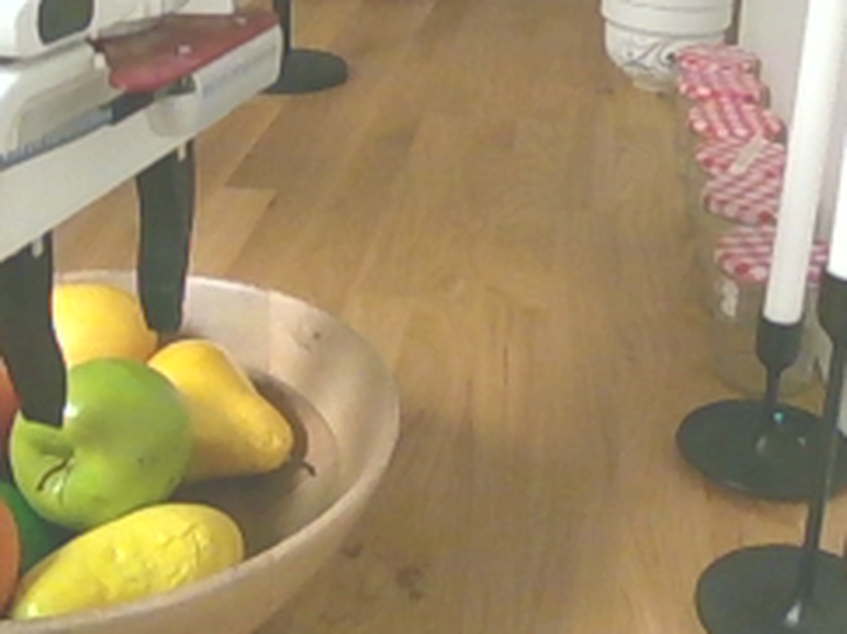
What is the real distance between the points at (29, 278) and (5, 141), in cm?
6.7
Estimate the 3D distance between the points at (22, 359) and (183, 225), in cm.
10.6
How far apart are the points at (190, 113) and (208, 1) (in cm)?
5.1
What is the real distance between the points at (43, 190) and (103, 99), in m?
0.047
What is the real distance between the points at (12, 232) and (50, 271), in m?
0.042
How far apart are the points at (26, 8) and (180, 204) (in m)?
0.179
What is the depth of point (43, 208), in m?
0.527
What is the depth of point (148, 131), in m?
0.587
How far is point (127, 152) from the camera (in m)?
0.575
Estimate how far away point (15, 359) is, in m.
0.563
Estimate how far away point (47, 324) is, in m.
0.554
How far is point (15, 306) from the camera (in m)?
0.547
